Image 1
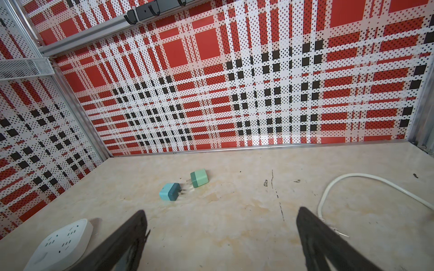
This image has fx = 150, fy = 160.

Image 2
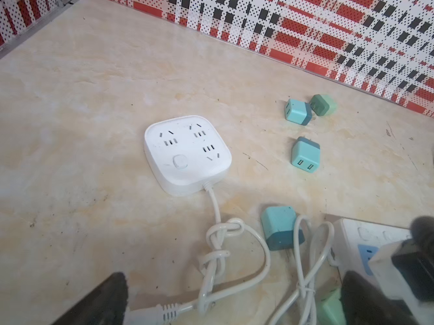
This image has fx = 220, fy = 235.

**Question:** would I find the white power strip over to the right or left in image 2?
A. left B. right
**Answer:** B

